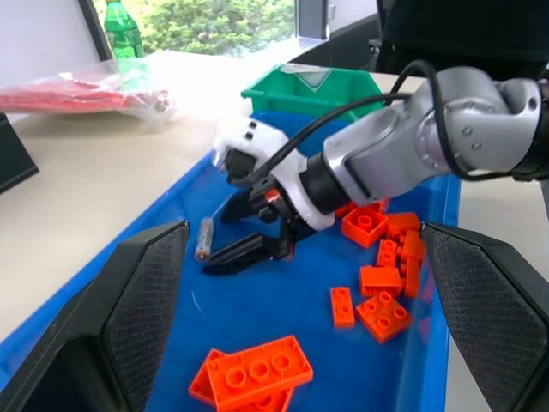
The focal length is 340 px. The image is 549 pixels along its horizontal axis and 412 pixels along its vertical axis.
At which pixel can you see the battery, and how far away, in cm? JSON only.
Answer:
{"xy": [203, 239], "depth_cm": 29.4}

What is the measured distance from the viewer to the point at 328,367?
220 millimetres

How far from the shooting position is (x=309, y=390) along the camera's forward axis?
0.209 meters

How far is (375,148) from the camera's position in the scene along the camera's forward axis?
218mm

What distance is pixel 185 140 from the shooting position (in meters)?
0.485

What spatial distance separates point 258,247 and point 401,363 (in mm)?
127

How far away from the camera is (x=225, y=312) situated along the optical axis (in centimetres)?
25.5

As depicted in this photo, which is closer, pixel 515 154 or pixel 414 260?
pixel 515 154

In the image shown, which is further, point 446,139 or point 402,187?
point 402,187

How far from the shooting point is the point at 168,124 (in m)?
0.522

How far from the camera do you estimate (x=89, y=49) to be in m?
0.783

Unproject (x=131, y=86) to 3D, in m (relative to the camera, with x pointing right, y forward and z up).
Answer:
(-0.201, 0.482, 0.178)

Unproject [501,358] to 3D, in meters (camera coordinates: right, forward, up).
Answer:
(0.044, 0.065, -0.028)

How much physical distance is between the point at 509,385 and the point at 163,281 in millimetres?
73

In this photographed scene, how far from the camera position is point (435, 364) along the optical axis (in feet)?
0.514

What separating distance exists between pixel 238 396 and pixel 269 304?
0.084 metres

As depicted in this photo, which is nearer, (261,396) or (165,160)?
(261,396)

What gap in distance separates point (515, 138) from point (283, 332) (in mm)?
191
